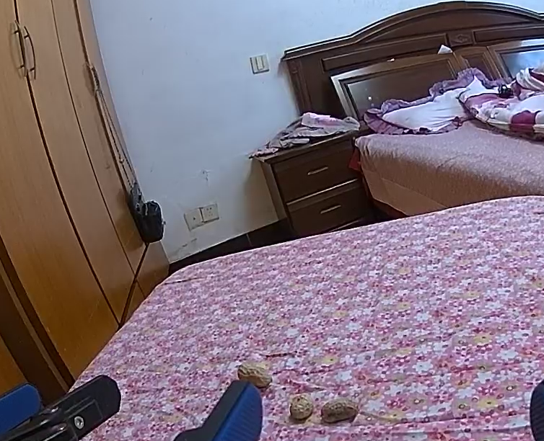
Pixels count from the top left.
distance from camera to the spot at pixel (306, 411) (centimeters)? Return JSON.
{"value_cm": 28.2}
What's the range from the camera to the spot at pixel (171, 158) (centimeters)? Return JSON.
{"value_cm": 225.8}
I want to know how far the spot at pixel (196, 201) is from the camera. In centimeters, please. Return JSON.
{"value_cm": 232.7}
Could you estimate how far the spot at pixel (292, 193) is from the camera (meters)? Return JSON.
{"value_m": 2.046}
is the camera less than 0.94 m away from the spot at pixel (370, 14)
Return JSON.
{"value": false}
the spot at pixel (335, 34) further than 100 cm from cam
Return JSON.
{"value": true}
